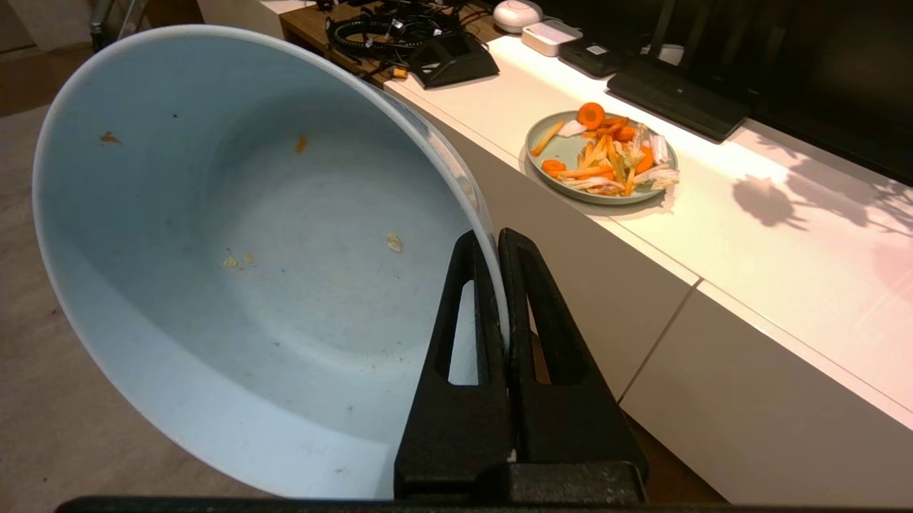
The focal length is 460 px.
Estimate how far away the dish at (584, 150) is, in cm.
61.4
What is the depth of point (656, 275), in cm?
52.2
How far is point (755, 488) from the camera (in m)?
0.580
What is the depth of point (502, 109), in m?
0.721
